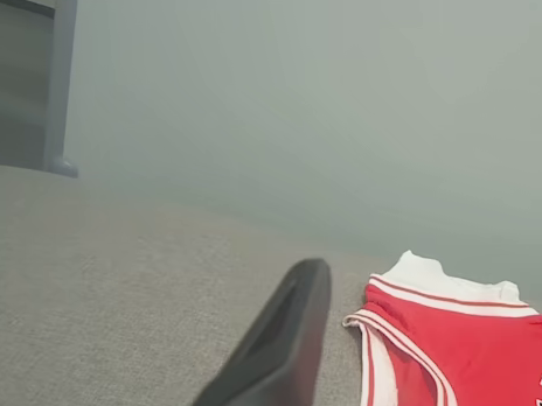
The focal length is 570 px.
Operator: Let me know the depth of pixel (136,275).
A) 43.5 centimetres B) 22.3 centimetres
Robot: A
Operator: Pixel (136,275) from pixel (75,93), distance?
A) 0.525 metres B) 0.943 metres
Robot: A
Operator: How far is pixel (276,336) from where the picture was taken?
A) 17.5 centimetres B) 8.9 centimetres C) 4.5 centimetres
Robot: B
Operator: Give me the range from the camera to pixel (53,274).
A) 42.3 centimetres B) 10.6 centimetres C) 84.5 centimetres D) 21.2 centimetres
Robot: A
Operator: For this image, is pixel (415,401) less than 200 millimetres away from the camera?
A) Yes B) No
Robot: B
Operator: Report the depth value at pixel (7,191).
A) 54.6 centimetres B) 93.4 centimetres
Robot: A
